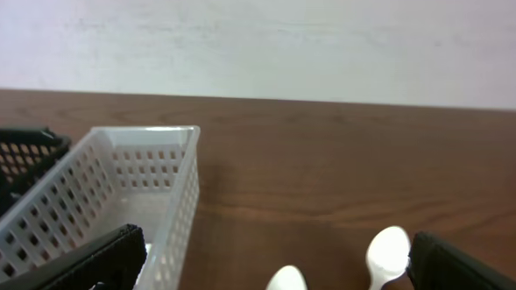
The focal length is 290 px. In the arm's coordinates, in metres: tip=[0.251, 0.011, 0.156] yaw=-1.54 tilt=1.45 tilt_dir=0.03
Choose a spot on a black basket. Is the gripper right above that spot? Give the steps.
Black basket: at (31, 148)
Where the gripper would land: below the image
Offset right in the image: about -0.281 m
Offset up in the image: about 0.207 m
Image right, in the arm's axes = (cos(yaw), sin(yaw)) = (cos(-1.54), sin(-1.54)) = (0.031, -1.000)
Image up, in the arm's axes = (-sin(yaw), cos(yaw)) = (1.000, 0.031)
Move = offset right * image right + offset up * image up = -0.281 * (0.031, -1.000) + 0.207 * (1.000, 0.031) = (0.198, 0.287) m
New position = tip + move = (0.251, 0.011) + (0.198, 0.287) = (0.449, 0.298) m
Distance to move = sqrt(0.198^2 + 0.287^2) = 0.349 m
Lined up (within 0.02 m)? 0.349 >= 0.02, so no
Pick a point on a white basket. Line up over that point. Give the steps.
White basket: at (123, 181)
Where the gripper would land: below the image
Offset right in the image: about -0.198 m
Offset up in the image: about 0.217 m
Image right, in the arm's axes = (cos(yaw), sin(yaw)) = (cos(-1.54), sin(-1.54)) = (0.031, -1.000)
Image up, in the arm's axes = (-sin(yaw), cos(yaw)) = (1.000, 0.031)
Move = offset right * image right + offset up * image up = -0.198 * (0.031, -1.000) + 0.217 * (1.000, 0.031) = (0.211, 0.205) m
New position = tip + move = (0.251, 0.011) + (0.211, 0.205) = (0.462, 0.216) m
Distance to move = sqrt(0.211^2 + 0.205^2) = 0.294 m
Lined up before moving (within 0.02 m)? 0.294 >= 0.02, so no
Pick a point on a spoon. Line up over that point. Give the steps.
Spoon: at (389, 247)
Where the gripper would land: below the image
Offset right in the image: about 0.107 m
Offset up in the image: about 0.129 m
Image right, in the arm's axes = (cos(yaw), sin(yaw)) = (cos(-1.54), sin(-1.54)) = (0.031, -1.000)
Image up, in the arm's axes = (-sin(yaw), cos(yaw)) = (1.000, 0.031)
Move = offset right * image right + offset up * image up = 0.107 * (0.031, -1.000) + 0.129 * (1.000, 0.031) = (0.132, -0.103) m
New position = tip + move = (0.251, 0.011) + (0.132, -0.103) = (0.383, -0.092) m
Distance to move = sqrt(0.132^2 + (-0.103)^2) = 0.167 m
Lined up before moving (within 0.02 m)? 0.167 >= 0.02, so no
